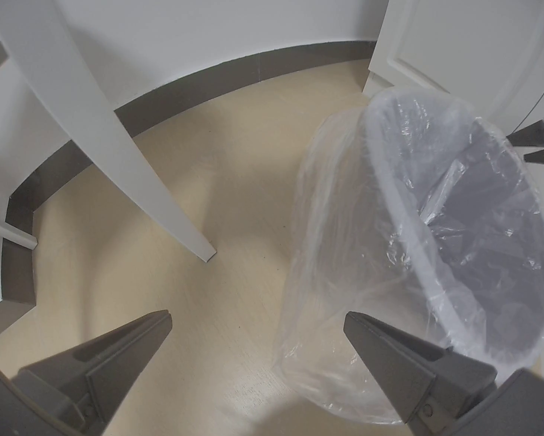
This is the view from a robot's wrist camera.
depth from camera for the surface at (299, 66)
Around 56.1 cm
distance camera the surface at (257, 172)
Around 37.7 cm
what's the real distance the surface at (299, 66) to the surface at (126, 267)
Around 76.0 cm
